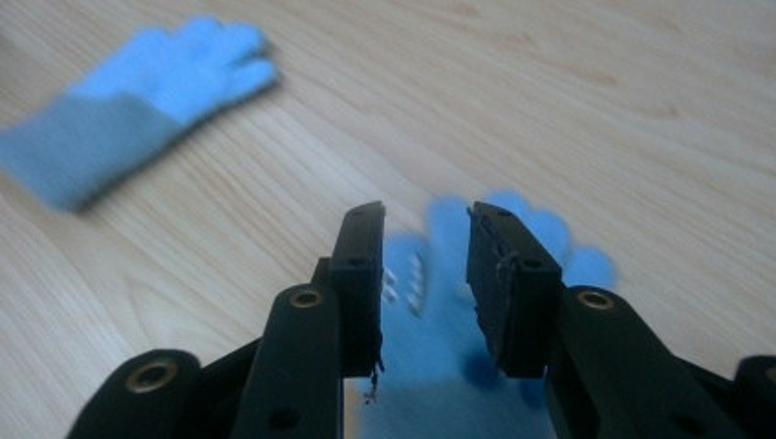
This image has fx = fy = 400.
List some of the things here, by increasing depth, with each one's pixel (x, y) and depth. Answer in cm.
1. blue glove: [440, 379], 13.4 cm
2. blue glove: [119, 117], 17.9 cm

